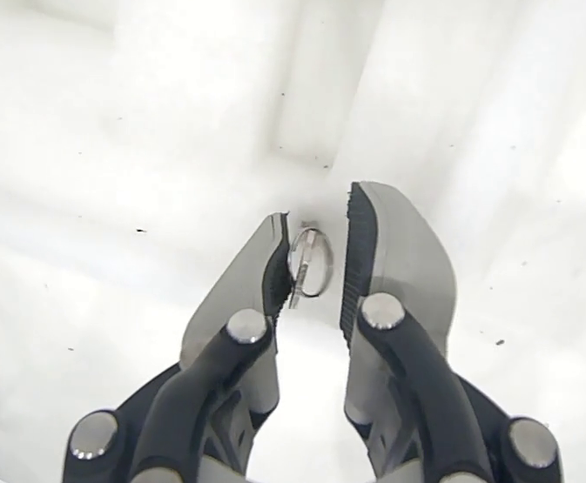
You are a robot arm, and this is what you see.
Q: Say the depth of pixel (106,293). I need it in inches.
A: 8.9 in
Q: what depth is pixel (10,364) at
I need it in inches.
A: 11.3 in
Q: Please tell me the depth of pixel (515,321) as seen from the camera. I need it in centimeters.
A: 17.6 cm
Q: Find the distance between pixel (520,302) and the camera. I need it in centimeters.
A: 17.1 cm
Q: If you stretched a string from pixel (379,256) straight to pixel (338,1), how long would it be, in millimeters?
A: 66 mm
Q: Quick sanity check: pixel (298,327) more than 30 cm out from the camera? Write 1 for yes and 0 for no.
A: 0
